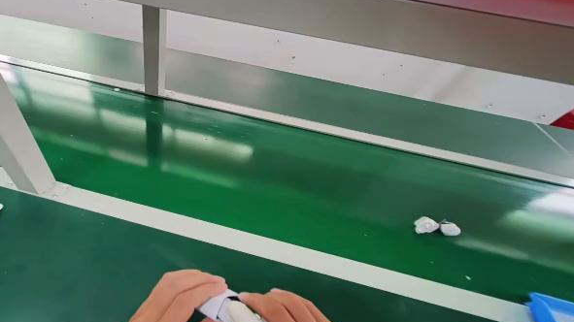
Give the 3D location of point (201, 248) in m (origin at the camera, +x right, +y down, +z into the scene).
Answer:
(-0.127, 0.168, 0.442)

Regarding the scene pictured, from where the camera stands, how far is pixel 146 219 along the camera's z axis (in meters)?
0.44

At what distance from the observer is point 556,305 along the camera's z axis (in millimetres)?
535

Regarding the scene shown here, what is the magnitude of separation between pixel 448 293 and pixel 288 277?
232 mm

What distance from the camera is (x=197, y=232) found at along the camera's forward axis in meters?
0.45

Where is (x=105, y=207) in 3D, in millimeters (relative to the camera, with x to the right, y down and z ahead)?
(-284, 98, 438)

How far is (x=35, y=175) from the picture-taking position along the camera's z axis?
1.316ft

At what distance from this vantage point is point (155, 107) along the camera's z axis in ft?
2.50

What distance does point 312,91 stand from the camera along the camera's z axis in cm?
115.0

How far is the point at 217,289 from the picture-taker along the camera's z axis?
305 millimetres

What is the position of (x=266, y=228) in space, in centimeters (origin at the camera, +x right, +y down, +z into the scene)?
(-3.9, 15.1, 53.3)

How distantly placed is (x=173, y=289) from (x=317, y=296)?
0.761 ft

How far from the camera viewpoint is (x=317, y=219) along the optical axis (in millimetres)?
593

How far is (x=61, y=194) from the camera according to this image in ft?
1.44
